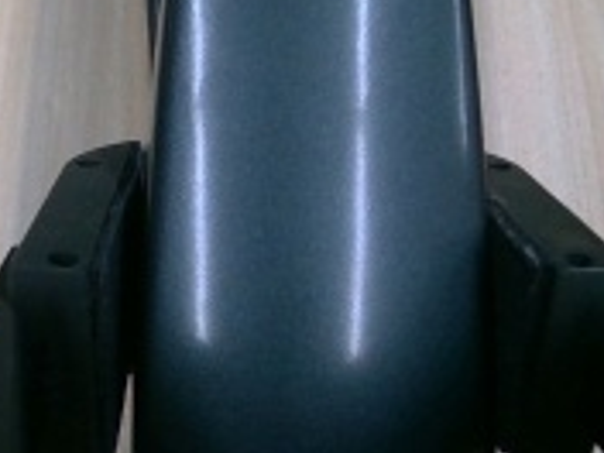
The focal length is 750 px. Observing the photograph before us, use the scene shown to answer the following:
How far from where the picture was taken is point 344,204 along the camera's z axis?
3.33 inches

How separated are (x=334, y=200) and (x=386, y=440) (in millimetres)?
27

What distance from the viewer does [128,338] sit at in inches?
3.48

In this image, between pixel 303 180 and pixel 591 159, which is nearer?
pixel 303 180

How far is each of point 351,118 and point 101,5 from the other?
105 mm

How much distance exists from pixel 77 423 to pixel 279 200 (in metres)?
0.033

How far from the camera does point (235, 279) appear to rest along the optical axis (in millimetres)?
82

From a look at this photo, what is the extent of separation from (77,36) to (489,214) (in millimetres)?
112

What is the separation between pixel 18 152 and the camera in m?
0.156

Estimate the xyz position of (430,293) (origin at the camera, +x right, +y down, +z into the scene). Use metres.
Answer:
(0.014, 0.008, 0.086)

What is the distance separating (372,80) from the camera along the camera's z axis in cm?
8.7

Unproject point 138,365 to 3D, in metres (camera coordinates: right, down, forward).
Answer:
(-0.019, 0.016, 0.084)

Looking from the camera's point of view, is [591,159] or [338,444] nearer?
[338,444]

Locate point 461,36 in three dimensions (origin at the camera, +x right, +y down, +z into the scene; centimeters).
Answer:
(1.9, -2.3, 9.2)

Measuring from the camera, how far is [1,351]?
0.223ft

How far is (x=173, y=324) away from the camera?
0.082 metres

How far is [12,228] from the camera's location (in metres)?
0.151

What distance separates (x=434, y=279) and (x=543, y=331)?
1.3 cm

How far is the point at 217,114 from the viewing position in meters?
0.085

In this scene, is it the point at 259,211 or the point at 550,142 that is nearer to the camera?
the point at 259,211
